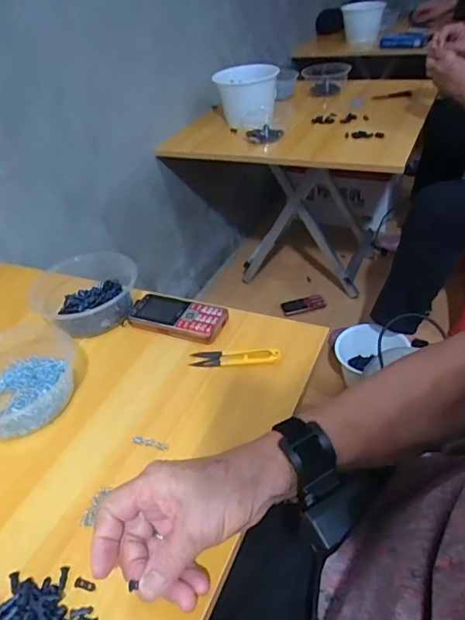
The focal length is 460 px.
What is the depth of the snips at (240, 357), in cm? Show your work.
Edge pixels: (193, 360), (281, 356)
Physical size across the view ≈ 10.5 cm
Apparent size = √((281 − 193)² + (360 − 356)²) = 88 px
Distance from the camera = focal length × physical size ÷ apparent size = 460 × 10.5 ÷ 88 = 54.9 cm
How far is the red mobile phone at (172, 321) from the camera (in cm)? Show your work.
Edge pixels: (132, 306), (222, 328)
Physical size across the view ≈ 12.2 cm
Apparent size = √((222 − 132)² + (328 − 306)²) = 93 px
Distance from the camera = focal length × physical size ÷ apparent size = 460 × 12.2 ÷ 93 = 60.3 cm
